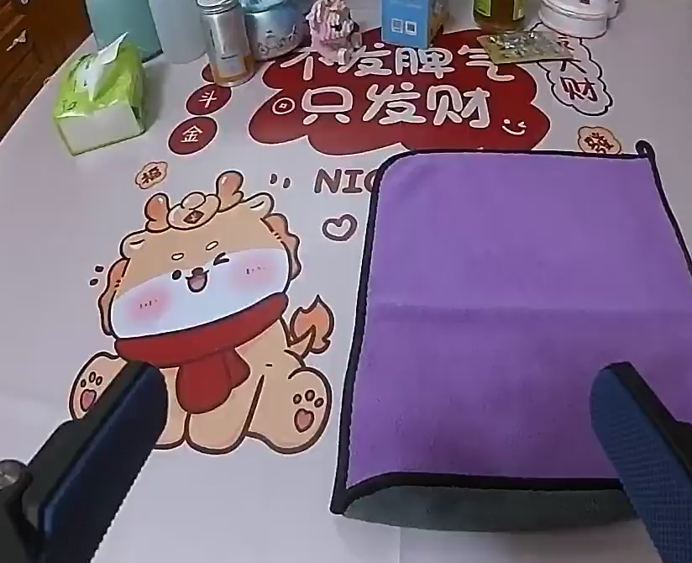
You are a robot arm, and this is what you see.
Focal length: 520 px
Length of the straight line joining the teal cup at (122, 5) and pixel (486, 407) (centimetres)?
~63.8 cm
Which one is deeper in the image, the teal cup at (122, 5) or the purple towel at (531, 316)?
the teal cup
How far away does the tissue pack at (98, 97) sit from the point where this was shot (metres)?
~0.508 m
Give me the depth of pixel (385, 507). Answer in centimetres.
~29.5 cm
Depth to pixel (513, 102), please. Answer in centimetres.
~53.3 cm
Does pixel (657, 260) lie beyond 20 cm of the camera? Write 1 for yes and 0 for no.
1
